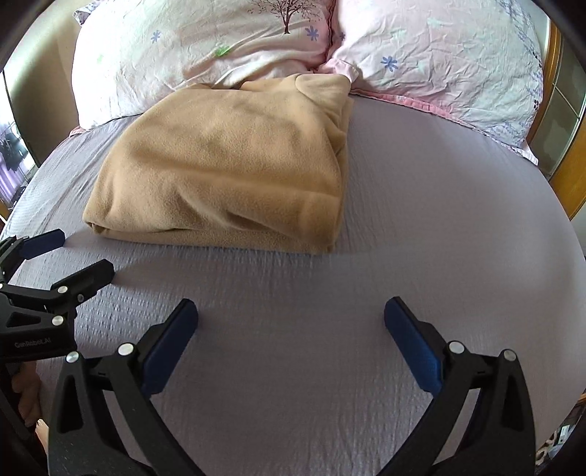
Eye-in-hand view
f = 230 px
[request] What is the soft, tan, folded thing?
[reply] a folded blanket
[request] Work out whether pixel (342, 339) or the sheet at (439, 219) is the more distant one. Reply in plain English.
[reply] My answer is the sheet at (439, 219).
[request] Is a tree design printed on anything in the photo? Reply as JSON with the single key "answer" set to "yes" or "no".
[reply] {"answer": "yes"}
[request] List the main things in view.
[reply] folded blanket, pillows, bed sheet, black gripper parts
[request] I'm trying to figure out if pixel (341, 264) or pixel (414, 171) is closer to the camera. Which? Reply in plain English.
[reply] Pixel (341, 264), I think.
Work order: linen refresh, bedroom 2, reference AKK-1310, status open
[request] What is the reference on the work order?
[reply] AKK-1310
